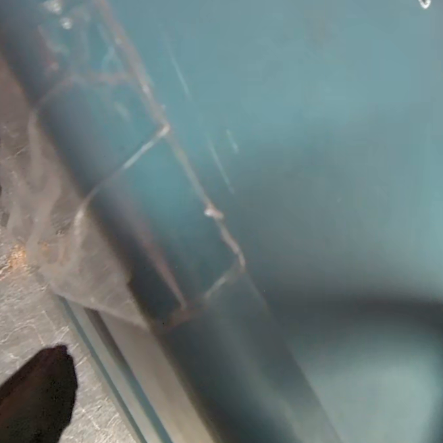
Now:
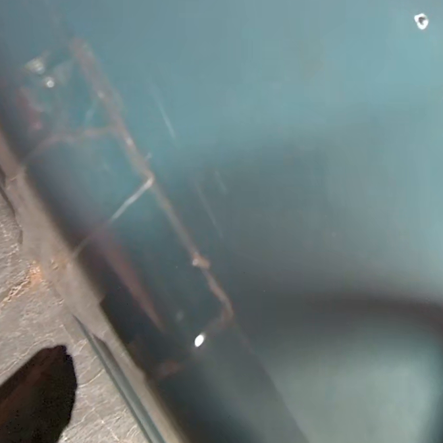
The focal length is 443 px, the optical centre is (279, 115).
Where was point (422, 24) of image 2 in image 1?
[425, 3]
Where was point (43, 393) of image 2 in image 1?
on the gripper
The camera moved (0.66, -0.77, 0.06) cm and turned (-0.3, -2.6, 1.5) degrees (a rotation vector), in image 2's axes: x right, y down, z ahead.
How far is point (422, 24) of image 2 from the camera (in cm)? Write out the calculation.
In image 1: (425, 3)
Lens distortion: small, but non-square pixels can throw off triangulation
Depth: about 11.7 cm
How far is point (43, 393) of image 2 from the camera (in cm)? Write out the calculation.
In image 1: it moves with the camera, so can't triangulate
Depth: about 8.2 cm
